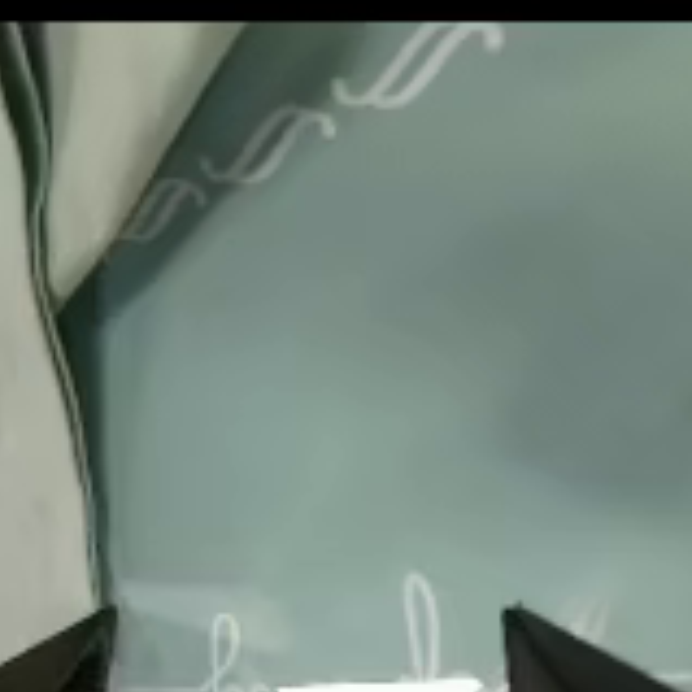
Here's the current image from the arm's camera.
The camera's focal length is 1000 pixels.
<question>Depth of point (624, 141) from the viewer? Round it.</question>
<answer>About 16 cm.</answer>
<question>Let me check the distance from point (624, 141) to point (289, 245). Round it.</question>
<answer>About 7 cm.</answer>
<question>How far does the camera sit from point (289, 245)? Round it.</question>
<answer>About 21 cm.</answer>
